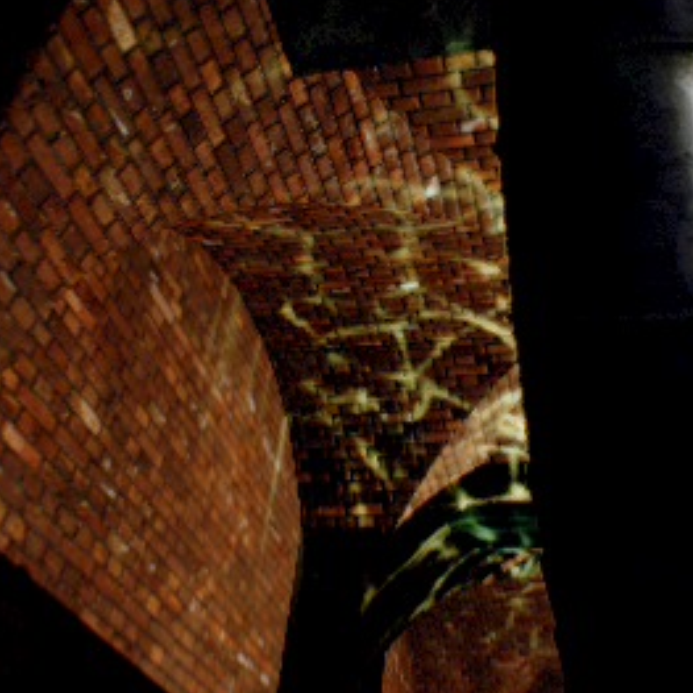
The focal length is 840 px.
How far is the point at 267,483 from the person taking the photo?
6.25m

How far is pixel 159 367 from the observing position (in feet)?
15.5

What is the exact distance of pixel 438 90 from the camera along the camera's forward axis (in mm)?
4094

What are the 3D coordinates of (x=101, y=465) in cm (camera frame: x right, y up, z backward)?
(-115, -54, -413)

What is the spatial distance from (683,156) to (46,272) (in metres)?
2.46

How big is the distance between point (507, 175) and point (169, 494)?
3.43 meters

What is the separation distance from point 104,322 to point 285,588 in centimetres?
307

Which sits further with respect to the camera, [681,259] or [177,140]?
[177,140]

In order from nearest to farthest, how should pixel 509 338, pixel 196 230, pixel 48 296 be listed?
1. pixel 48 296
2. pixel 196 230
3. pixel 509 338

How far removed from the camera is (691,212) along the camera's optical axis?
5.02ft

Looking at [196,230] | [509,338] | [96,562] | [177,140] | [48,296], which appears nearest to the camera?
[48,296]

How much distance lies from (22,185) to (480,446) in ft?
14.9

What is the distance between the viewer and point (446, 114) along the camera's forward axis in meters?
4.25

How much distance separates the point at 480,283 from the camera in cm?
557

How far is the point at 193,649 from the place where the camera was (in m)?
4.98

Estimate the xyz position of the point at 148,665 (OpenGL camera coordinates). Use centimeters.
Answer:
(-98, -157, -449)

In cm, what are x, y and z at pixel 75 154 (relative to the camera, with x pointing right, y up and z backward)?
(-105, 76, -325)

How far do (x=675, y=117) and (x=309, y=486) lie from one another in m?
5.61

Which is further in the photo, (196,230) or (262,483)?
(262,483)

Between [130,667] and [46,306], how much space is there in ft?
6.51

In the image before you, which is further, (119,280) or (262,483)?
(262,483)

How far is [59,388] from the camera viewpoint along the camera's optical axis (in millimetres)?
3820

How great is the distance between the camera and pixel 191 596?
4.98 metres
